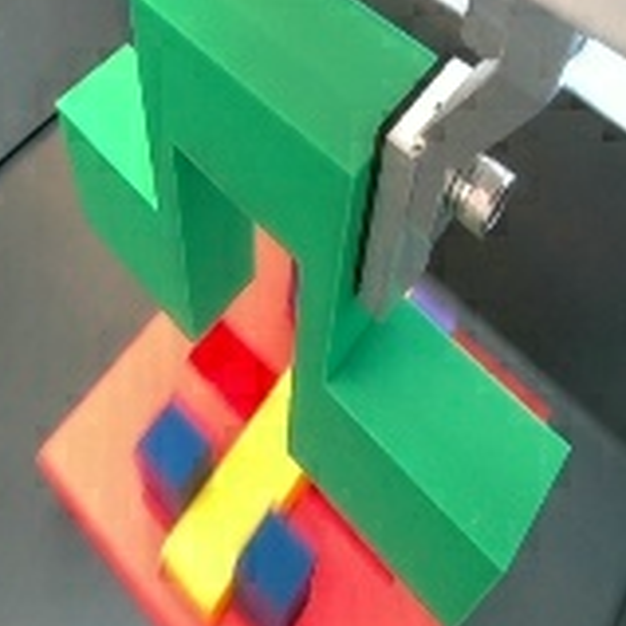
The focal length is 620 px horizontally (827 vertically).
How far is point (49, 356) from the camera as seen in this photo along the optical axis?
0.447m

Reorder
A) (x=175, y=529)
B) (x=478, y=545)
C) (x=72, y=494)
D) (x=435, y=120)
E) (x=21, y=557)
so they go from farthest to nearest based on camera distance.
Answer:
(x=21, y=557), (x=72, y=494), (x=175, y=529), (x=478, y=545), (x=435, y=120)

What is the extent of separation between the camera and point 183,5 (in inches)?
4.96

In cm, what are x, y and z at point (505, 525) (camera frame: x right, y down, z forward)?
(4.3, 3.6, 14.4)

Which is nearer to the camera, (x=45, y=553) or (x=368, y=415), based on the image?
(x=368, y=415)

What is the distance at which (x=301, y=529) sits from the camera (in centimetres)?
36.3

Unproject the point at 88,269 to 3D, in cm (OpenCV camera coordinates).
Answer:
(-18.2, -2.6, 48.2)

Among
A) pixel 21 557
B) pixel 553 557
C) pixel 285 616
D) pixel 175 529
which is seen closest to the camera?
pixel 285 616

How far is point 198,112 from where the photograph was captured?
13.3cm

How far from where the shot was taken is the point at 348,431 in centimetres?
15.8

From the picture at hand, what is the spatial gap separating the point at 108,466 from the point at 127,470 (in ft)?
0.040

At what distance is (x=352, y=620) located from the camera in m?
0.345

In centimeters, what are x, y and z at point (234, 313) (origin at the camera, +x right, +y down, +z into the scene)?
(-5.5, 0.0, 41.9)

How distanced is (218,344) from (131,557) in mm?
121

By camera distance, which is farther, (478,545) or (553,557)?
(553,557)

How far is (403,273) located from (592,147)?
0.962 ft

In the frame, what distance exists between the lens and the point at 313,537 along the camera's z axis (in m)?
0.362

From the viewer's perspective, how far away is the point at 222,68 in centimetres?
11.9

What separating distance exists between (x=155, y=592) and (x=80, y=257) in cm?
23.5

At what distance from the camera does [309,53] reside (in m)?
0.122

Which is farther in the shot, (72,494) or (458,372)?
(72,494)

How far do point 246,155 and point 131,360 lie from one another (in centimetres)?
29.1

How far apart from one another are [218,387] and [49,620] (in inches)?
6.05
